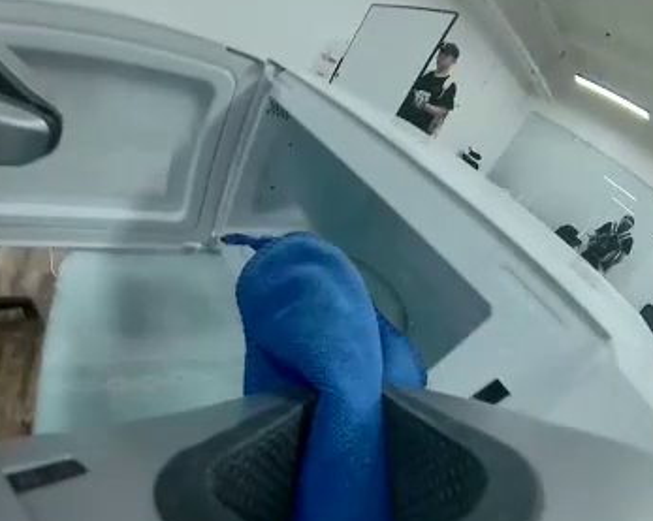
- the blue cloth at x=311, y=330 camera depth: 0.11 metres
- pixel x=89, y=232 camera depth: 0.28 metres
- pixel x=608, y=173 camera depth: 3.31 metres
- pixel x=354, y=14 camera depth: 2.64 metres
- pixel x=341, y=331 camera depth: 0.11 metres
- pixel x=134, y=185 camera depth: 0.28 metres
